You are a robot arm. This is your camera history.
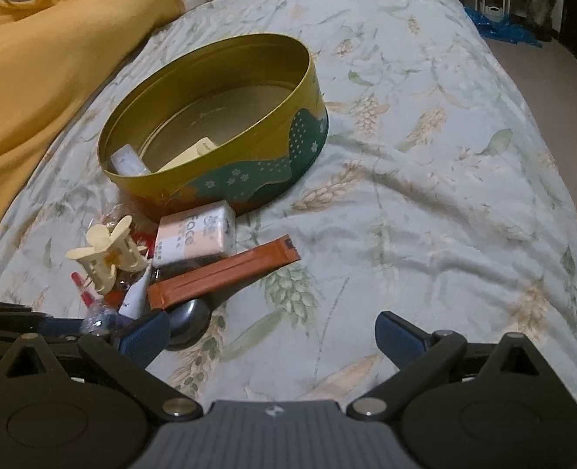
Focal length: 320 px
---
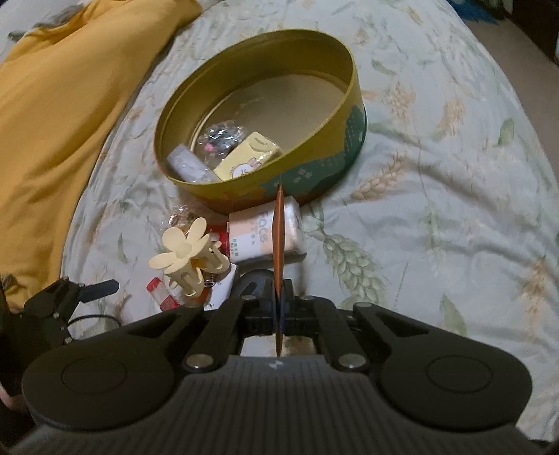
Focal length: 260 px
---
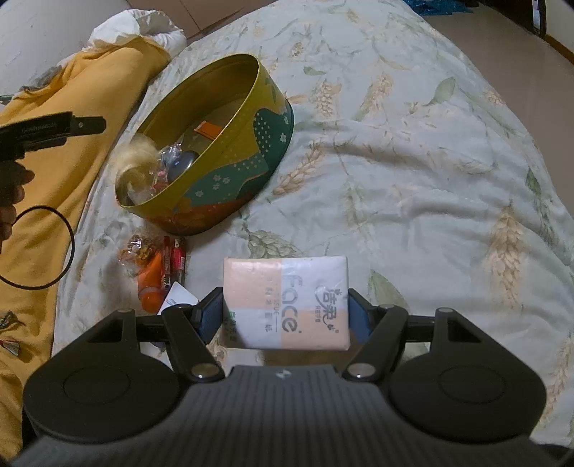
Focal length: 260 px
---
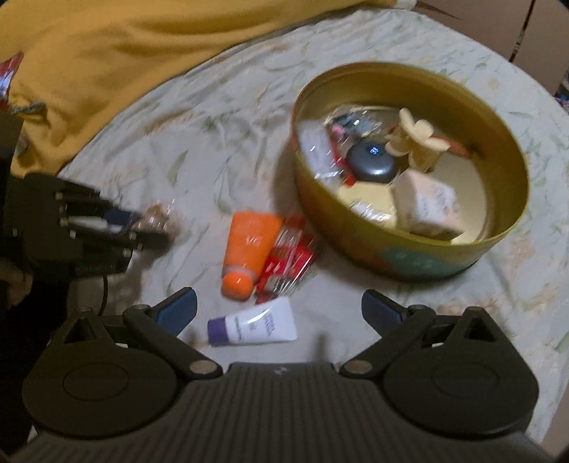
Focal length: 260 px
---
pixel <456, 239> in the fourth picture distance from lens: 241 mm
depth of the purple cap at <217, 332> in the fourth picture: 201 mm
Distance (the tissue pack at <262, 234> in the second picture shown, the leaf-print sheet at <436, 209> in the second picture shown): 173 mm
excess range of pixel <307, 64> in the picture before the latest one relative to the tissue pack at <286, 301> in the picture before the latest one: 243 mm
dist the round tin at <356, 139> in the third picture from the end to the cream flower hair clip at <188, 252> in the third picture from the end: 210 mm
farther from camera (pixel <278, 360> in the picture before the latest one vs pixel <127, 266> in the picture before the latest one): pixel <127, 266> in the picture before the latest one
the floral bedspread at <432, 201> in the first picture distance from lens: 254 mm
